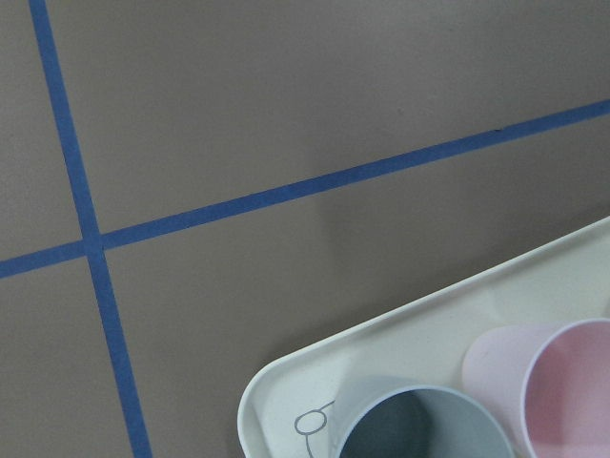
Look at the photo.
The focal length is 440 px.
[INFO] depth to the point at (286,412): 25.3 centimeters.
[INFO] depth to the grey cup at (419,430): 25.2 centimeters.
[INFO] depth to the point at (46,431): 24.2 centimeters.
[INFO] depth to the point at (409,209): 28.0 centimeters.
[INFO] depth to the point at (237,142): 27.7 centimeters.
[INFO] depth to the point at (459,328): 26.9 centimeters.
